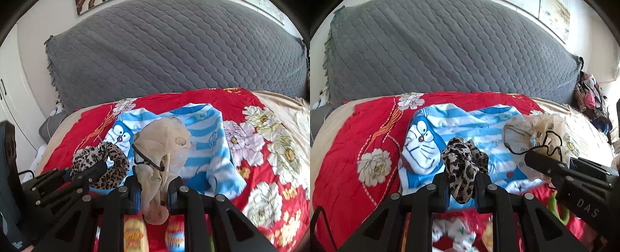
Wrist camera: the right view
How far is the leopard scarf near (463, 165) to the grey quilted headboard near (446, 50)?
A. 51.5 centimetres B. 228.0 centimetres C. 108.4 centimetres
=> A
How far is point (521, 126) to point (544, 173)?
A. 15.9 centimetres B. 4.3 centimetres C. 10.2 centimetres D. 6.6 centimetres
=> D
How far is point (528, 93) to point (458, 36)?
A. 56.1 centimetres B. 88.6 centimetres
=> A
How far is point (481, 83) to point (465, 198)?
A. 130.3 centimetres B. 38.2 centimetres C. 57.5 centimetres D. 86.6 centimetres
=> C
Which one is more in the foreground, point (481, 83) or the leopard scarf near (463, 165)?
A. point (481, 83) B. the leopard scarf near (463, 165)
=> B
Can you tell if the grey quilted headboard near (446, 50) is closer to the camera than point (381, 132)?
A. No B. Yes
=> A
